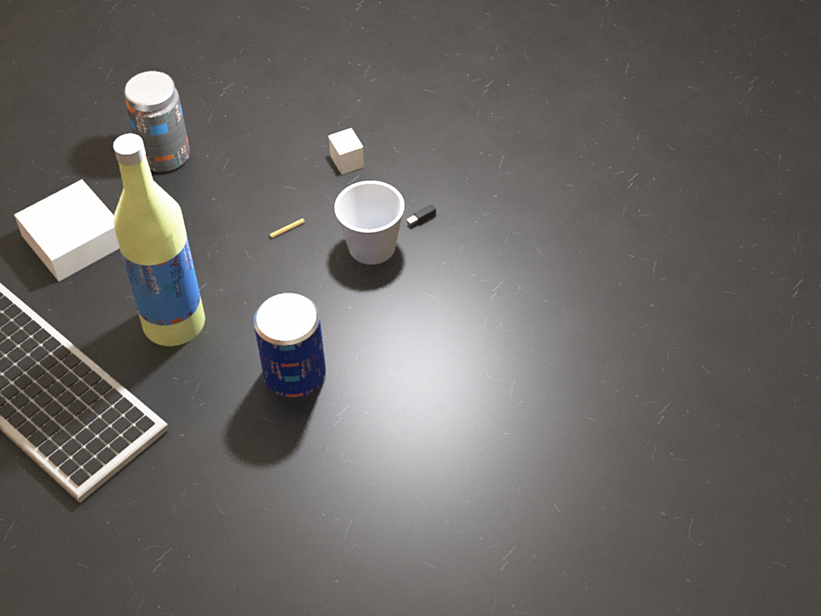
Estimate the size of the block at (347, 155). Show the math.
True size: about 5.2 cm
Edge pixels: (340, 133), (352, 170)
Size in the image = sqrt((352 - 340)^2 + (170 - 133)^2) = 39 px
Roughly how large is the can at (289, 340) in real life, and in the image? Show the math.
True size: about 12.5 cm
Edge pixels: (283, 293), (297, 397)
Size in the image = sqrt((297 - 283)^2 + (397 - 293)^2) = 105 px
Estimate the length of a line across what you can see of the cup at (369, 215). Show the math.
True size: about 10.3 cm
Edge pixels: (369, 181), (369, 263)
Size in the image = 263 - 181 = 82 px
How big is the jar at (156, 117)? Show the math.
True size: about 13.4 cm
Edge pixels: (145, 72), (169, 170)
Size in the image = sqrt((169 - 145)^2 + (170 - 72)^2) = 101 px
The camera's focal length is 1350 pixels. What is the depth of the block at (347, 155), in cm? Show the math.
Depth = focal length * true size / size in the image = 1350 * 5.2 / 39 = 180.0 cm
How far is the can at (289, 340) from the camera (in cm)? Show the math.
Depth = focal length * true size / size in the image = 1350 * 12.5 / 105 = 160.7 cm
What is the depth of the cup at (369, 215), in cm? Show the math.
Depth = focal length * true size / size in the image = 1350 * 10.3 / 82 = 169.6 cm
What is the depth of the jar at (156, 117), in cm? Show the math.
Depth = focal length * true size / size in the image = 1350 * 13.4 / 101 = 179.1 cm
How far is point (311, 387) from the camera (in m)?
1.568
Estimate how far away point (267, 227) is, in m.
1.744
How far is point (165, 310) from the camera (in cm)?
157.5
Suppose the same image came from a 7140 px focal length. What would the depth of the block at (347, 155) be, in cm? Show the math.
Depth = focal length * true size / size in the image = 7140 * 5.2 / 39 = 952.0 cm
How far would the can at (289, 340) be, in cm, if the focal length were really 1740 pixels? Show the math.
Depth = focal length * true size / size in the image = 1740 * 12.5 / 105 = 207.1 cm
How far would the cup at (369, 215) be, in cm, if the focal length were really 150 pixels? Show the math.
Depth = focal length * true size / size in the image = 150 * 10.3 / 82 = 18.8 cm
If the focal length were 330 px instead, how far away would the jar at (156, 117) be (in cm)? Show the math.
Depth = focal length * true size / size in the image = 330 * 13.4 / 101 = 43.8 cm
